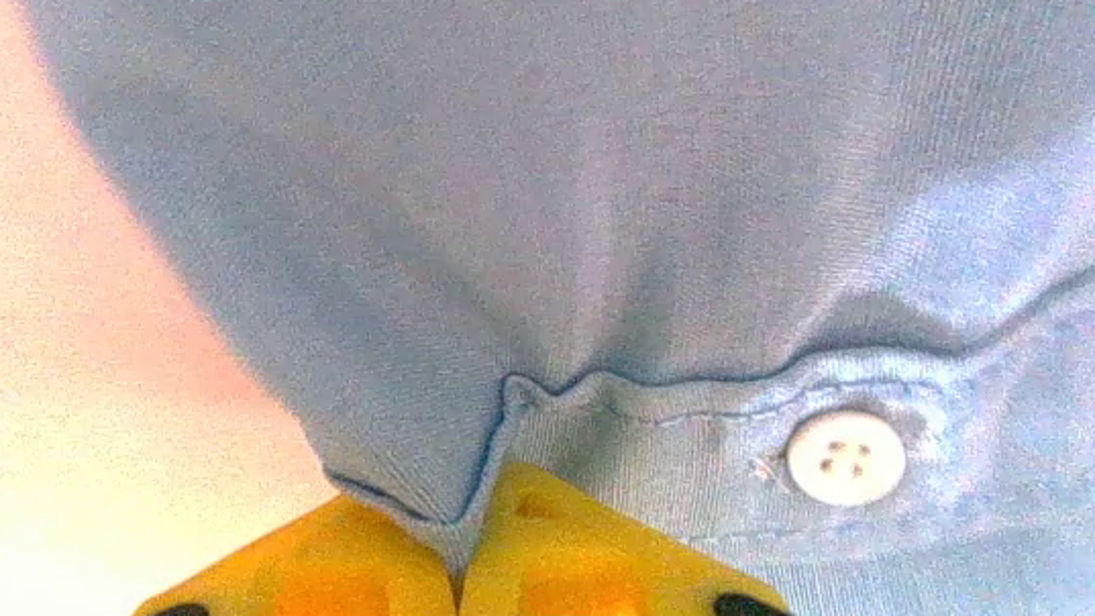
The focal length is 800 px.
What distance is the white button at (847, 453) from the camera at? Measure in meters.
0.103 meters or so.
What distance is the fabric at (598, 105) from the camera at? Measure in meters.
0.091 meters or so.
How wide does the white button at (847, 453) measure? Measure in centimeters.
It's about 1.5 centimeters across.
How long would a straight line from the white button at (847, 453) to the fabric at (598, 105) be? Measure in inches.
I get 2.2 inches.
